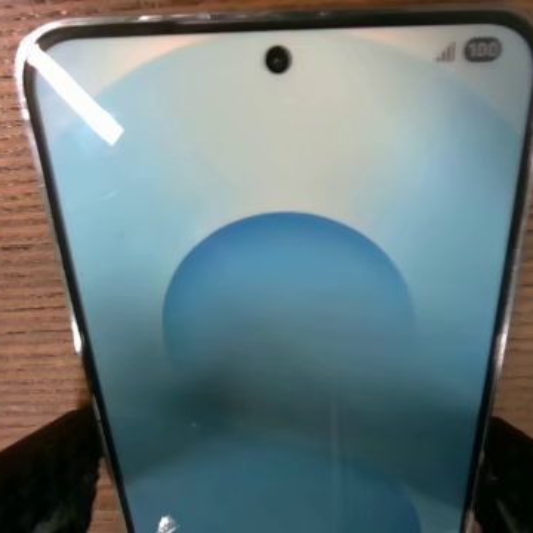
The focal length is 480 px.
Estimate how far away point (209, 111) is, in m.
0.065
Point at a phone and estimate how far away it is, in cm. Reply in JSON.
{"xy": [285, 154], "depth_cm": 6.7}
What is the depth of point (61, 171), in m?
0.069
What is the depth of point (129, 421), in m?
0.085
